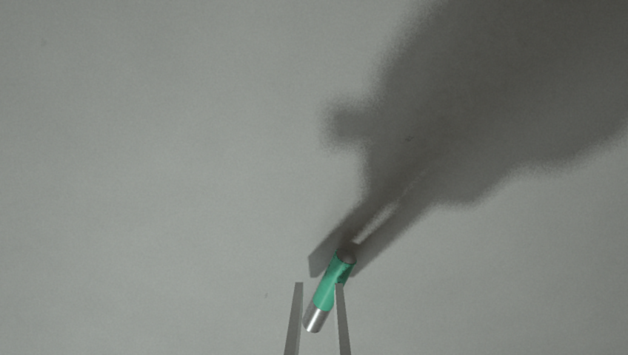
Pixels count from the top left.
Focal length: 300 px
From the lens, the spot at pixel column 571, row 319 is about 6 in away.
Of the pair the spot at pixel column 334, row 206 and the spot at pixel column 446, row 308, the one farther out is the spot at pixel column 446, row 308.
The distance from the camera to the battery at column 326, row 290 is 5 in.
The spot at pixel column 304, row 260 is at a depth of 5 in.
